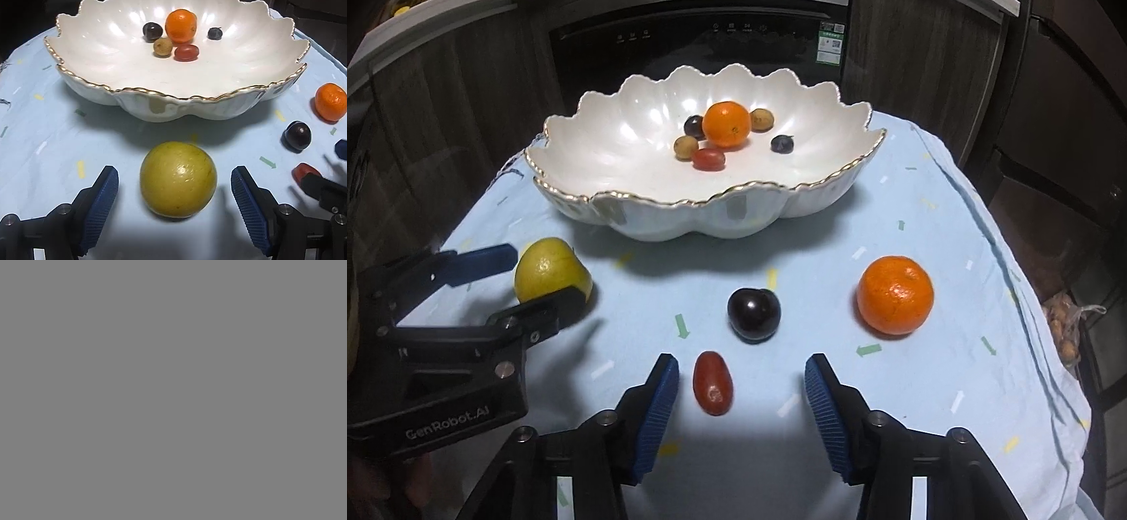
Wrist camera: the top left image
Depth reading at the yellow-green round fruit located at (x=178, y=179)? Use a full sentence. The yellow-green round fruit located at (x=178, y=179) appears at a camera distance of 102mm.
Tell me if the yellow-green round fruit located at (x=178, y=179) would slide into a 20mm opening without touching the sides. No
